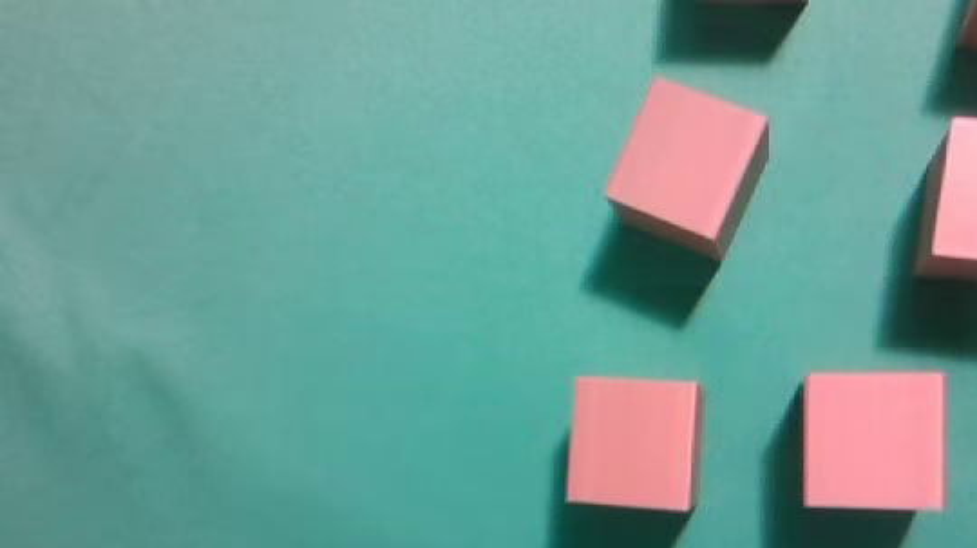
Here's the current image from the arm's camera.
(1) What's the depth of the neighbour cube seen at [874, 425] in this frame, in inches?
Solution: Roughly 7.6 in.
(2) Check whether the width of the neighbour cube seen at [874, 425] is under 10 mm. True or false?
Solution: False
